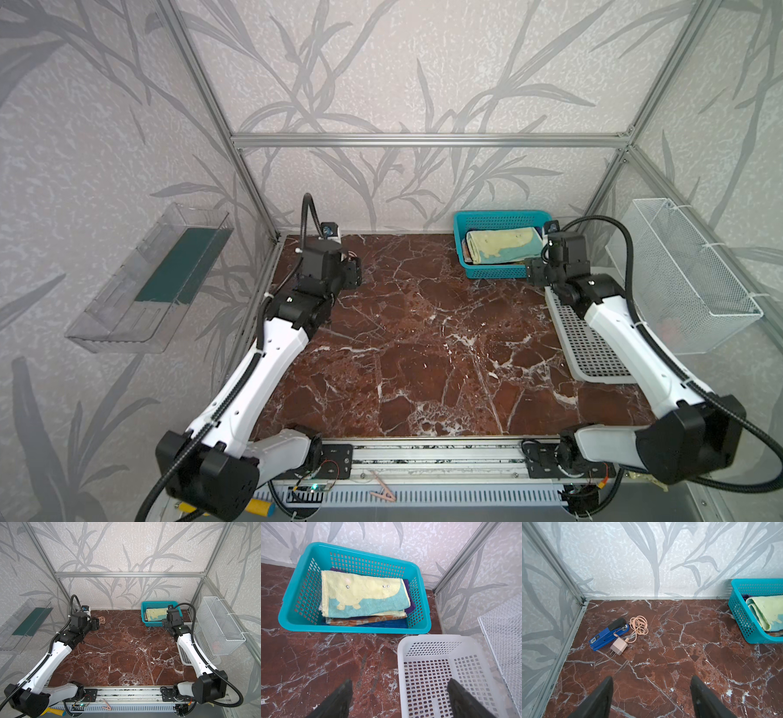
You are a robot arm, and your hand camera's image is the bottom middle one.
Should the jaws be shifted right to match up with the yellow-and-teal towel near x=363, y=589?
no
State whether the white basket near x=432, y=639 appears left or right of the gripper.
My answer: right.
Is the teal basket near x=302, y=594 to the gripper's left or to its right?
Left, no doubt.
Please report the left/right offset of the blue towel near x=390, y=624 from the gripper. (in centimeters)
About 2.6 centimeters left.
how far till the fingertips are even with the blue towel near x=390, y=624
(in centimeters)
About 28.0 centimeters, forward only.
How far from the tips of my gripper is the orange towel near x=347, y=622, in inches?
11.4 inches away.
